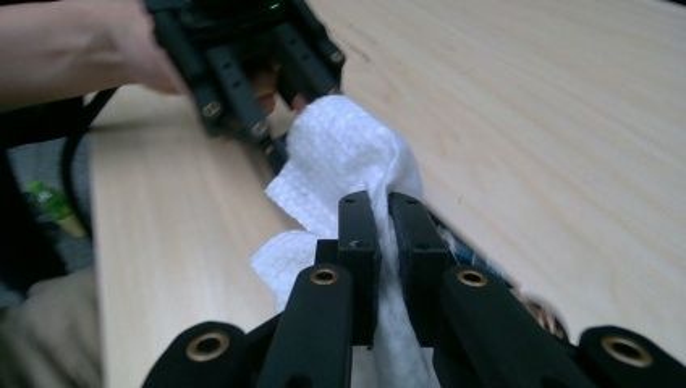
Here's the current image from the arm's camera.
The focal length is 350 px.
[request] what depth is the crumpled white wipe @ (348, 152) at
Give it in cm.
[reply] 11.9
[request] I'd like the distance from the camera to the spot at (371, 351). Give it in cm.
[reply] 8.0
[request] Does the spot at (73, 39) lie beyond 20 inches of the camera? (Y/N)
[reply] N
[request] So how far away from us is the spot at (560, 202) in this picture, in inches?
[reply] 8.7
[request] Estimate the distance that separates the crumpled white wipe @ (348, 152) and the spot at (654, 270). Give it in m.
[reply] 0.186
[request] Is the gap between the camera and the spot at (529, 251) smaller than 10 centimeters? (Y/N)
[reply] N
